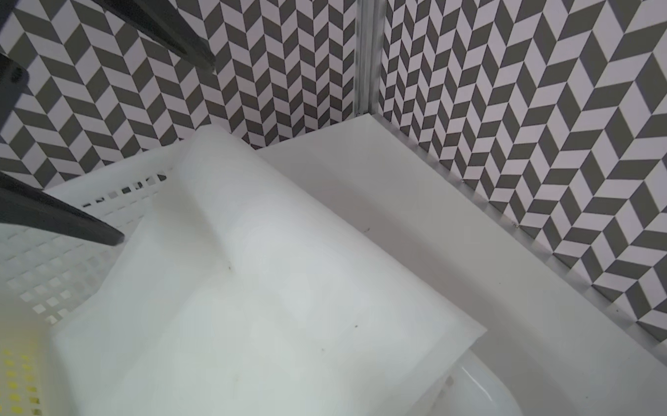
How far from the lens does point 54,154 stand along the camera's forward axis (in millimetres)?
410

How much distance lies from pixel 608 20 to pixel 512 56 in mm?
89

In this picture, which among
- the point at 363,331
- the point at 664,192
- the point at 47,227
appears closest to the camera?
the point at 47,227

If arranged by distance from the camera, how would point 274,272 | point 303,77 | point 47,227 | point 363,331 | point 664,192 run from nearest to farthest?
point 47,227 → point 363,331 → point 274,272 → point 664,192 → point 303,77

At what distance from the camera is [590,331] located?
340 millimetres

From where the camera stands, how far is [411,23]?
0.502 m

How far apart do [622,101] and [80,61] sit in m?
0.554

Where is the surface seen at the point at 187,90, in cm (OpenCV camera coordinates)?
(-20.6, -15.1, 47.2)

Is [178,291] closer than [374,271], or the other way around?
[374,271]

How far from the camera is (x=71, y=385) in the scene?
0.817 feet

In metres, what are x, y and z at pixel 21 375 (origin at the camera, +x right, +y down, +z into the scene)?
(-0.267, 0.134, 0.253)

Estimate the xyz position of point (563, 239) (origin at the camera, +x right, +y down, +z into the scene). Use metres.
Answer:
(0.263, 0.037, 0.400)

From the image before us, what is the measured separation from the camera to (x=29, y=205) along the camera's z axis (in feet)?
0.446

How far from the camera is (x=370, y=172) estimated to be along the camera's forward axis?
1.578 feet

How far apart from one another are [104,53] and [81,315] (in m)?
0.287

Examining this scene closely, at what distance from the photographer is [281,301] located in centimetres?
22.5

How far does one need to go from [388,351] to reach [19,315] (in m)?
0.332

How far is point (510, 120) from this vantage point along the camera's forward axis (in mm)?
416

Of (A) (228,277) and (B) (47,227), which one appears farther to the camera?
(A) (228,277)

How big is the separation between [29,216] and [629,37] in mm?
429

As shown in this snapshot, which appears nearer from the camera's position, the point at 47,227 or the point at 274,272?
the point at 47,227

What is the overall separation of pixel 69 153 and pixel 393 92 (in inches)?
19.03

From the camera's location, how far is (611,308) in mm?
366
